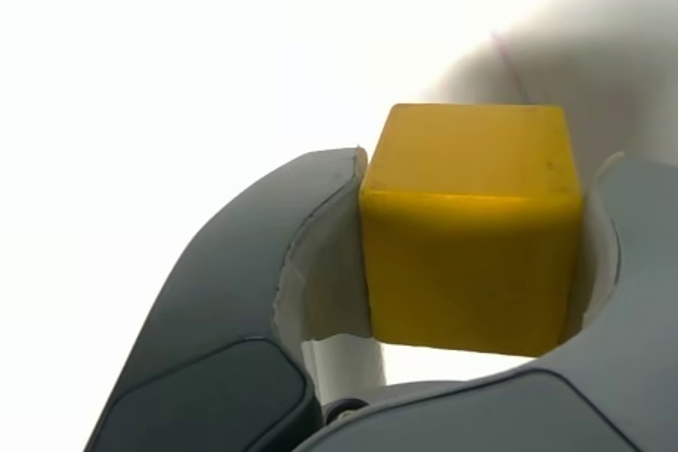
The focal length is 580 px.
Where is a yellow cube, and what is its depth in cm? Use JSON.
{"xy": [470, 225], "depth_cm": 10.1}
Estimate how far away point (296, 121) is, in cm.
23.6
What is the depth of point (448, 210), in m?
0.10
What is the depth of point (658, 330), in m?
0.07
